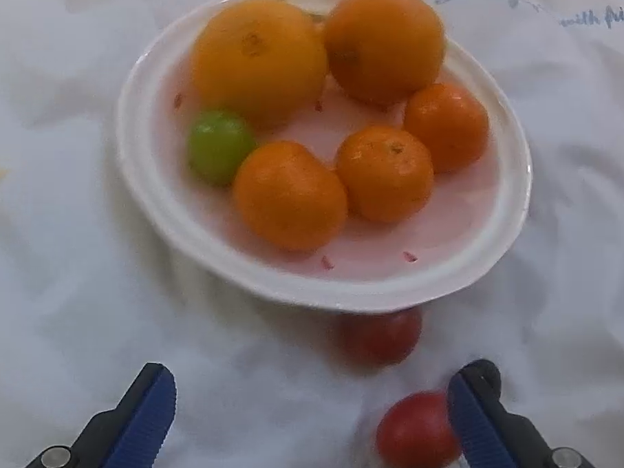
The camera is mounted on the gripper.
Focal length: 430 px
(1) Suppose I rotate this shot 90° counterclockwise to make it portrait. Will the green lime sit higher or lower in the frame than the red fruit @ <380, 337>?
Solution: lower
(2) If a horizontal line sweeps down the photo from its top edge, which would it touch first, the green lime or the red fruit @ <380, 337>?
Solution: the green lime
(3) Approaching the green lime to sweep it over to the red fruit @ <380, 337>: come at it from the left or right, in camera terms?
Solution: left
